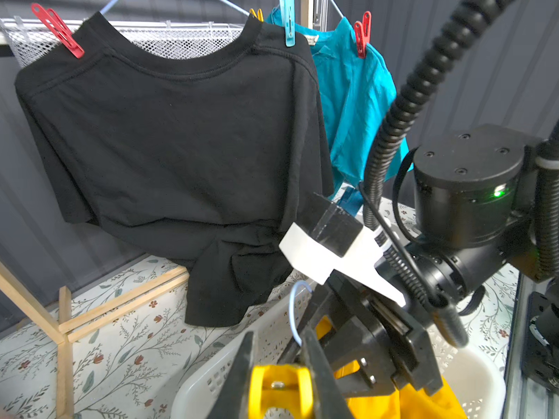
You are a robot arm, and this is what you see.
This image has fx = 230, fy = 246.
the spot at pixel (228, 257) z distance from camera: 0.50 metres.
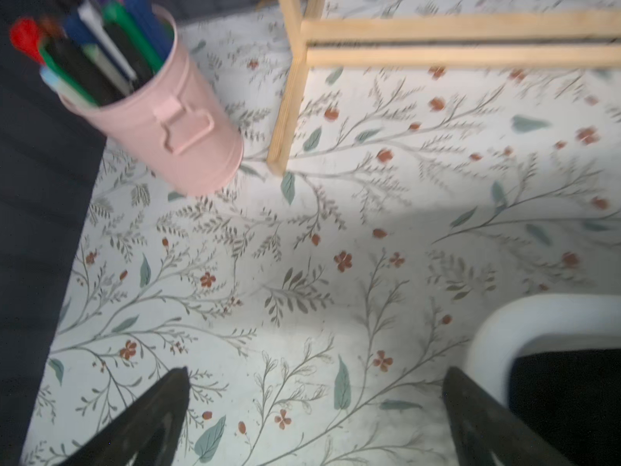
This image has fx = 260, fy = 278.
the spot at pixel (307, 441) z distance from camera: 0.19 metres.
